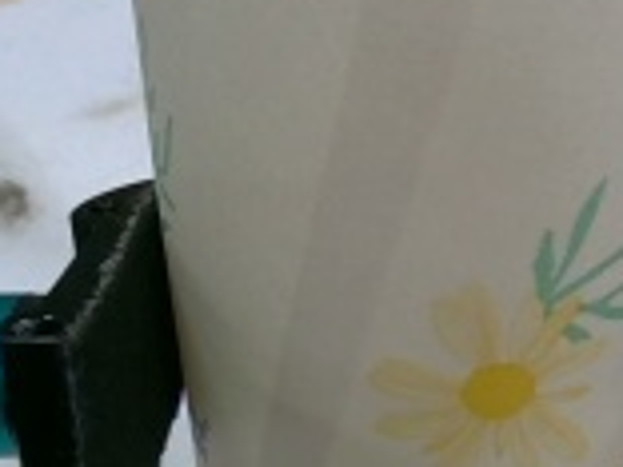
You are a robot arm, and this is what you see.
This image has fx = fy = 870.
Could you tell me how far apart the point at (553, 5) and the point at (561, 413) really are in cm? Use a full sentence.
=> The point at (553, 5) and the point at (561, 413) sit about 3.7 centimetres from each other.
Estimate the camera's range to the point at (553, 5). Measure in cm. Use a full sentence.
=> The point at (553, 5) has a depth from the camera of 6.2 centimetres.
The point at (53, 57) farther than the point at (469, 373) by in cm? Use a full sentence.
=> The distance from the camera to the point at (53, 57) exceeds that to the point at (469, 373) by 29.2 centimetres.
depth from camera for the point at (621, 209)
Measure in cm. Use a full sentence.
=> Measured from the camera, the point at (621, 209) is 7.0 centimetres away.
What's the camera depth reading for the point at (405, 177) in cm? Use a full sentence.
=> From the viewpoint of this photo, the point at (405, 177) is 6.8 centimetres away.
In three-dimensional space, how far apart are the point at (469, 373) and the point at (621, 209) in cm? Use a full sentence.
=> The distance of the point at (469, 373) from the point at (621, 209) is about 1.9 centimetres.
